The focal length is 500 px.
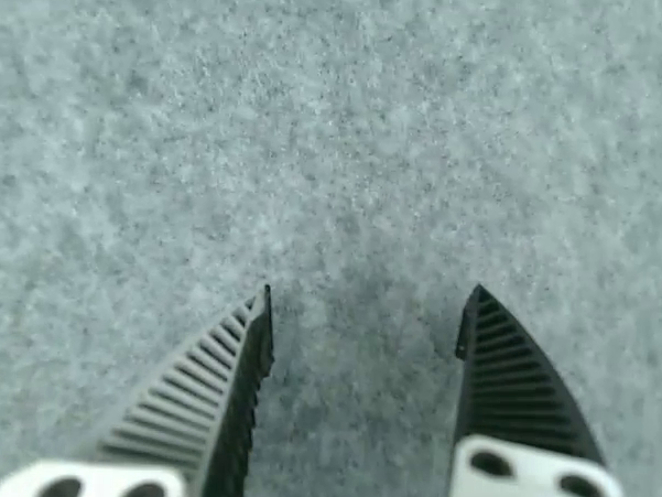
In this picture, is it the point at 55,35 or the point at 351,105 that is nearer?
the point at 55,35

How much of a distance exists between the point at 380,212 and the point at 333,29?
56 millimetres

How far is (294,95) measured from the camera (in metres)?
0.144

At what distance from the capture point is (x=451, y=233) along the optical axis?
0.532ft

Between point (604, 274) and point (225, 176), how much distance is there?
14.1 centimetres

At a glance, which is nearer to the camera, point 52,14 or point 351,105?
point 52,14

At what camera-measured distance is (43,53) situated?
0.400 feet

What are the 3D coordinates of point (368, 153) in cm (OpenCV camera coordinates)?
(1.1, -2.9, 15.2)

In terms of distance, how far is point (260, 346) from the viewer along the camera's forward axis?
11.7 centimetres

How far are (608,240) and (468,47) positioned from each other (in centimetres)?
8.8

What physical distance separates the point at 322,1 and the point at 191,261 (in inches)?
3.35

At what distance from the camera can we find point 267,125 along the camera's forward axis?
0.464 ft

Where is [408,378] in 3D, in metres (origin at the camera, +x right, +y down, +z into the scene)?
(0.024, 0.041, 0.158)

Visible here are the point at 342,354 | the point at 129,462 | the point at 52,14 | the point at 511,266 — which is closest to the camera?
the point at 129,462

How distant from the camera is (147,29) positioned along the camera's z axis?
130mm

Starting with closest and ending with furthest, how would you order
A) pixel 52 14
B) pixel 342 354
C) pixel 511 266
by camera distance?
1. pixel 52 14
2. pixel 342 354
3. pixel 511 266

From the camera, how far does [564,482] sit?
0.240ft

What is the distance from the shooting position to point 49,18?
0.122 meters

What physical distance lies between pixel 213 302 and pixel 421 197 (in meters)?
0.072

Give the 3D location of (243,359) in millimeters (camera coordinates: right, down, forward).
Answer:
(-18, 23, 104)

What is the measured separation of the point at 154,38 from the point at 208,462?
107 mm

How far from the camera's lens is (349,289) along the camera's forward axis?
150mm
